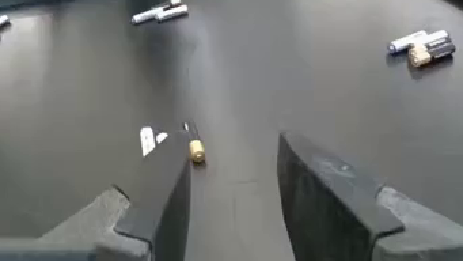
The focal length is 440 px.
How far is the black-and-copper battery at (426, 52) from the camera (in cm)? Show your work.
Real span ≈ 4.5 cm
Opposite edges: (408, 59), (452, 43)
Span in the image = sqrt((452 - 408)^2 + (59 - 43)^2) = 47 px
Depth = focal length * real span / span in the image = 440 * 4.5 / 47 = 42.1 cm
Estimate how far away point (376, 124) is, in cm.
33.3
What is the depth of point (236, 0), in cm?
59.9
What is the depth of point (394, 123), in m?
0.332
